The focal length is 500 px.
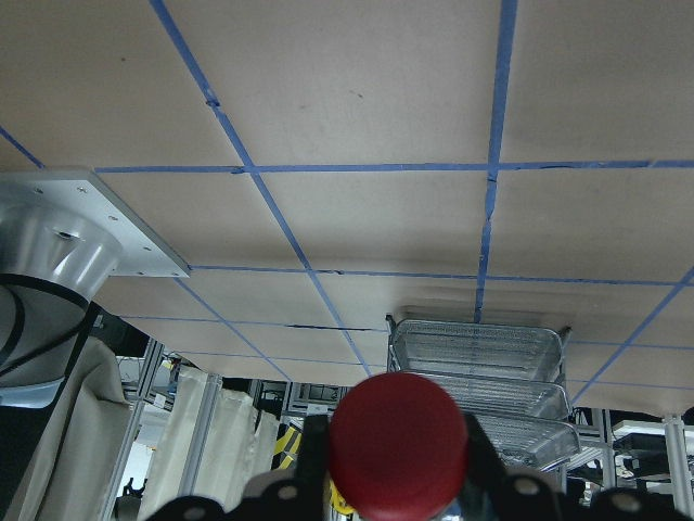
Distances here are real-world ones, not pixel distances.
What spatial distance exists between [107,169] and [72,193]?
7.0cm

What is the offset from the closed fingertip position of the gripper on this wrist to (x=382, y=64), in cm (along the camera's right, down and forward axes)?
(1.2, -20.5, 21.5)

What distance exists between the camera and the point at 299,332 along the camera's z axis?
98.3cm

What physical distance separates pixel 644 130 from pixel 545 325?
0.442 m

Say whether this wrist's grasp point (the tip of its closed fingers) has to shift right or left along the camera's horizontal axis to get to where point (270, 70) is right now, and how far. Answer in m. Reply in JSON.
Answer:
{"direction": "left", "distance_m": 0.075}

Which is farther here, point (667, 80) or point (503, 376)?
point (503, 376)

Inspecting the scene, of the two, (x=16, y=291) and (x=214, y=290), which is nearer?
(x=16, y=291)

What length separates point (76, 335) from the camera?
64.5cm

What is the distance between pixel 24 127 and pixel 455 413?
539mm

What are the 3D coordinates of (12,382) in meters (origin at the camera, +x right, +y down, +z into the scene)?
(-0.380, 0.135, 0.565)

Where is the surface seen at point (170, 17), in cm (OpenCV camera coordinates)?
(-13.0, -17.7, 36.3)

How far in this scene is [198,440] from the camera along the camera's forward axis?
56.23 inches

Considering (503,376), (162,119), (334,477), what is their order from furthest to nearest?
1. (503,376)
2. (162,119)
3. (334,477)

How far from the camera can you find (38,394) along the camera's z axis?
1.953 ft

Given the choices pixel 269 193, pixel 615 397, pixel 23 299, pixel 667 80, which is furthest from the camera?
pixel 615 397

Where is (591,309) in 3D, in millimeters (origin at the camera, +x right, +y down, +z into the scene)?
(343, 67, 715)

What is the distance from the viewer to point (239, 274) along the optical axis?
767mm

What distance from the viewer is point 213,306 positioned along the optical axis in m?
0.917

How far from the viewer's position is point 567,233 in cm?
55.0

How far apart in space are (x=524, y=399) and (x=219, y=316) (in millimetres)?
561

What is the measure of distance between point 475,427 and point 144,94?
413mm

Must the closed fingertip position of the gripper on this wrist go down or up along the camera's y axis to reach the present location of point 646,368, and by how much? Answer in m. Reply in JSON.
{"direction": "down", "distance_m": 0.134}

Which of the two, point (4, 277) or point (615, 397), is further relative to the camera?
point (615, 397)

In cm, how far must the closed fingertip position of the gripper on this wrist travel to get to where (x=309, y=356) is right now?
99.6

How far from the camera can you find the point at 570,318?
75.2cm

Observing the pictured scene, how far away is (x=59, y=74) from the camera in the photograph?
0.429 meters

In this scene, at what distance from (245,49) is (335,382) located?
1.055 metres
